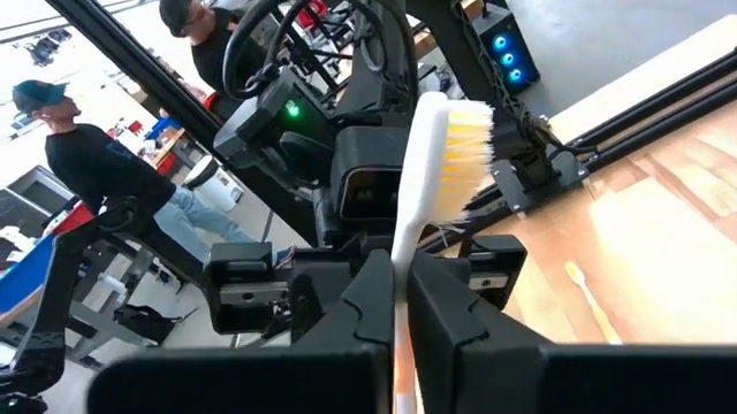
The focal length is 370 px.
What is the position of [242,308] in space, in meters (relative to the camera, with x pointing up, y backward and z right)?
(-0.054, -0.195, -0.065)

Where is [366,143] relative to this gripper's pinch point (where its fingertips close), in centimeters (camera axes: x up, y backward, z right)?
(5.0, -8.4, -1.1)

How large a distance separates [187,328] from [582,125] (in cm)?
334.5

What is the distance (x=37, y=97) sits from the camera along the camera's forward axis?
1.897 m

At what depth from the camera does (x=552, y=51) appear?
2.573 meters

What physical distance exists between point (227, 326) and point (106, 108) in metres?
5.557

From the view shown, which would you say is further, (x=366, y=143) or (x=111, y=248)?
(x=111, y=248)

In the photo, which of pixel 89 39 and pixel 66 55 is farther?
pixel 66 55

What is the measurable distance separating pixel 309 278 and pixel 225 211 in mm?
4609

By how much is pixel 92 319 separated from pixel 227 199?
6.077 feet

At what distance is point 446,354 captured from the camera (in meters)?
0.067

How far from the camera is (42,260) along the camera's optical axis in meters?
2.693

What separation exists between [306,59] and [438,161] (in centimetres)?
204.9

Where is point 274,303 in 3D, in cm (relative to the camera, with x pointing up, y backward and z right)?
(-5.3, -20.0, -5.0)

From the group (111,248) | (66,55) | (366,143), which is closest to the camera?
(366,143)

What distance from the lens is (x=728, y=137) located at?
0.483 m

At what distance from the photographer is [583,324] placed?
437mm

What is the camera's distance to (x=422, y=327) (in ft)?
0.270

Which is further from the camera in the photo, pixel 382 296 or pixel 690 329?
pixel 690 329

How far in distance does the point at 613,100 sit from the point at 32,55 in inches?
231.76

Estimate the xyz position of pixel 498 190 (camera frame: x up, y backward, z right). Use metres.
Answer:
(0.025, -0.656, 0.230)

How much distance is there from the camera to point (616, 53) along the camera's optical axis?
2.145 metres

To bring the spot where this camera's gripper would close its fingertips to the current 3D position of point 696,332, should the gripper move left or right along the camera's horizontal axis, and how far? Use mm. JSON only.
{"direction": "right", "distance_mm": 316}

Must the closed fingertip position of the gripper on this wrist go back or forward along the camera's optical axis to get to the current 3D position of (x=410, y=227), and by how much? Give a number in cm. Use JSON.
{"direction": "back", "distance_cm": 1.8}

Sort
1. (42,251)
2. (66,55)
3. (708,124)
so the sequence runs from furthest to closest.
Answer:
1. (66,55)
2. (42,251)
3. (708,124)

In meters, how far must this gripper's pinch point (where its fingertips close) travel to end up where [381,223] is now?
0.093

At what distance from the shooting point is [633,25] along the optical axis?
2.223m
